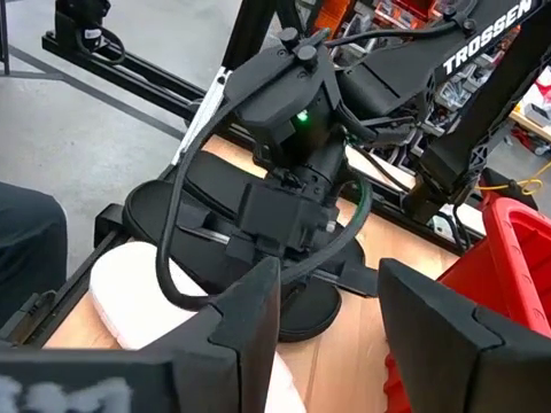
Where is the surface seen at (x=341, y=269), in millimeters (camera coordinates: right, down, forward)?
(51, 48, 281)

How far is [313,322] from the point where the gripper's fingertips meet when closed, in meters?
0.291

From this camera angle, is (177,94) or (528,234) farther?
(177,94)

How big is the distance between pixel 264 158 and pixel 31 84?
5.833 ft

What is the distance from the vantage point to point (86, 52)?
0.547 m

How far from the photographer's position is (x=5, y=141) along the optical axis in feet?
4.531

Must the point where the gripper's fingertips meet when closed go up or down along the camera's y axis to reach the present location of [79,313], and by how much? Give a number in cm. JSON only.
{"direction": "down", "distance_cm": 7.3}

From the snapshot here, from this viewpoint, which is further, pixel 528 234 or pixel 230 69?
pixel 230 69

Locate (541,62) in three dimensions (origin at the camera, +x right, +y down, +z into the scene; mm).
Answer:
(303, -164, 405)

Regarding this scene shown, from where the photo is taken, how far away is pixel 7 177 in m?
1.287

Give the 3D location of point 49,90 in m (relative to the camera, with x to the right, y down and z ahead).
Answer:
(-0.988, -0.511, 1.661)

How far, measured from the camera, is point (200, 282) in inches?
14.38

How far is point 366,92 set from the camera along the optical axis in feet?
0.948

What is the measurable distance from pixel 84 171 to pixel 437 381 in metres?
1.563

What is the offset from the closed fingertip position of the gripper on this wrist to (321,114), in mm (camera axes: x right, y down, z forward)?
(18, -84, 153)

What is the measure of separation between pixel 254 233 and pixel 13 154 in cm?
144.8

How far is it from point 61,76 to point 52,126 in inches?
14.81

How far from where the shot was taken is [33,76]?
1685 millimetres

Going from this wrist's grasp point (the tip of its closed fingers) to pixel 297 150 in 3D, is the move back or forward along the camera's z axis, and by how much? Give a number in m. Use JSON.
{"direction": "forward", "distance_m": 0.162}

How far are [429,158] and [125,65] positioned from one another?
1.617 feet

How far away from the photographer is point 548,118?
1.939m

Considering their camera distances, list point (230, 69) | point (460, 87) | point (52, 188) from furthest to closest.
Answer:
point (460, 87), point (52, 188), point (230, 69)

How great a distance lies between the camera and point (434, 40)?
0.303 m

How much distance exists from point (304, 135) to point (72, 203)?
127.9cm

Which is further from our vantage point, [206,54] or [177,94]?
[206,54]

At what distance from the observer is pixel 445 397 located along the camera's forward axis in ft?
0.218

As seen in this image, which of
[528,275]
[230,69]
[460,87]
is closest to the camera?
[528,275]
